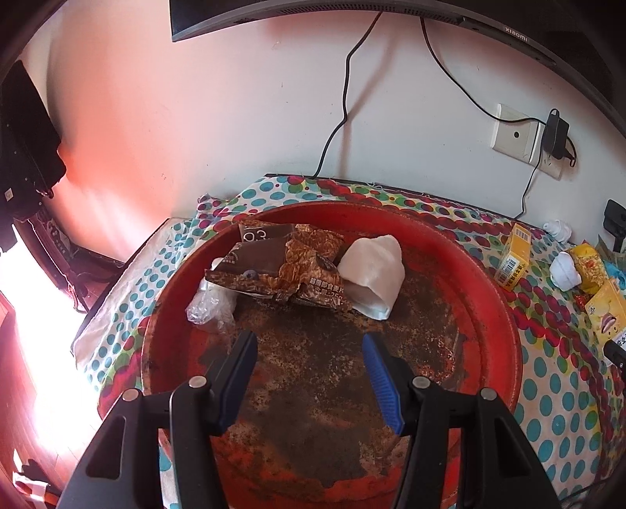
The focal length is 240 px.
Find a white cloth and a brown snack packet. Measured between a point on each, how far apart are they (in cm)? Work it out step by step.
White cloth: at (370, 267), depth ≈ 19.9 cm
Brown snack packet: at (327, 242), depth ≈ 23.3 cm
Difference across the image ≈ 4.2 cm
Depth difference = 23.3 - 19.9 = 3.4 cm
Straight-line distance = √(difference across the image² + depth difference²) = √(4.2² + 3.4²) = 5.4 cm
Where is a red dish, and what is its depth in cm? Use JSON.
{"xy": [177, 347], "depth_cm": 18.7}
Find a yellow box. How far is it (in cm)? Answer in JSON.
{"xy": [507, 273], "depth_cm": 21.7}
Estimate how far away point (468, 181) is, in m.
0.34
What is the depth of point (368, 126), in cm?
34.0
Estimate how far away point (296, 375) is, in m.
0.18
